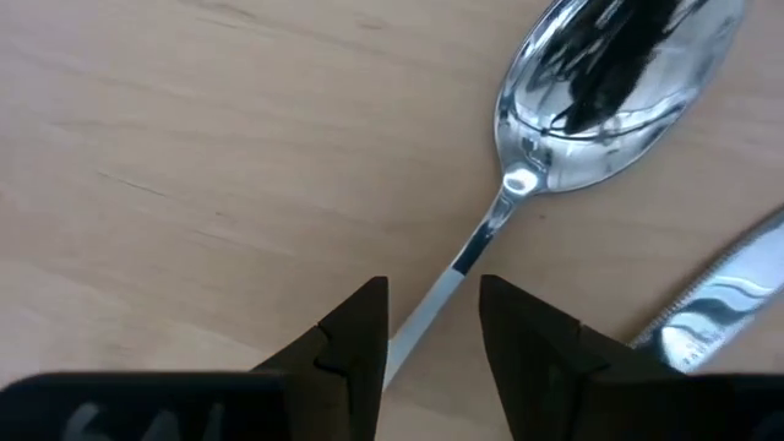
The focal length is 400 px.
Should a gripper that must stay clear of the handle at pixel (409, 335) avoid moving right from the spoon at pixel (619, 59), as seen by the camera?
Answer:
no
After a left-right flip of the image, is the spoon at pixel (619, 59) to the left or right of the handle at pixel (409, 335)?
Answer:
left
